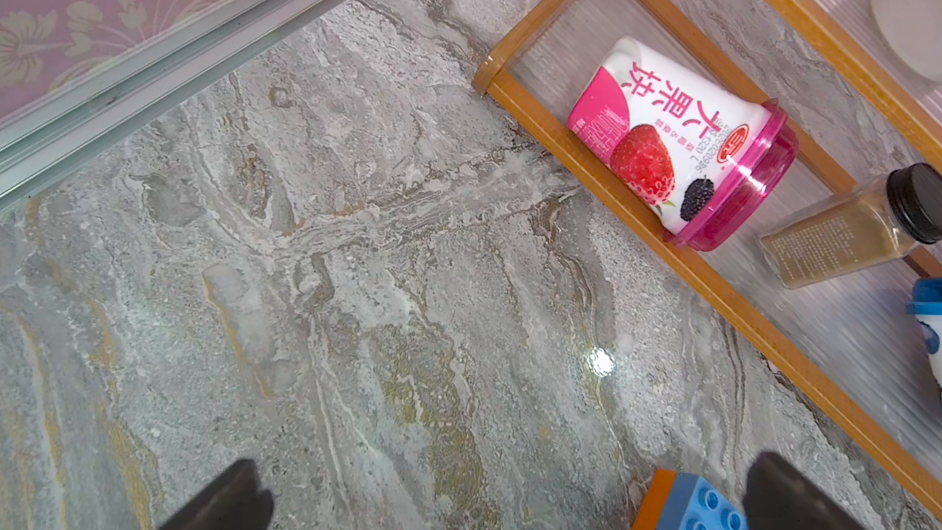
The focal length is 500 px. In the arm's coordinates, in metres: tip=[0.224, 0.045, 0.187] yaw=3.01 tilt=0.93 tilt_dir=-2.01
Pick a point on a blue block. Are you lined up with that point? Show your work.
Blue block: at (702, 520)
Going straight down, the gripper lands at: (375, 443)
Error right in the picture ≈ 0.161 m
Error up in the picture ≈ -0.035 m
Picture right, in the arm's axes = (cos(yaw), sin(yaw)) = (cos(3.01), sin(3.01)) = (-0.991, 0.131)
Picture up, in the arm's axes = (-sin(yaw), cos(yaw)) = (-0.131, -0.991)
Move = error right × picture right + error up × picture up = 0.161 × (-0.991, 0.131) + (-0.035) × (-0.131, -0.991) = (-0.155, 0.056) m
Goal = tip + move = (0.224, 0.045) + (-0.155, 0.056) = (0.069, 0.101) m
Distance to move = √((-0.155)² + 0.056²) = 0.165 m
Lined up (within 0.02 m)? 0.165 ≥ 0.02, so no
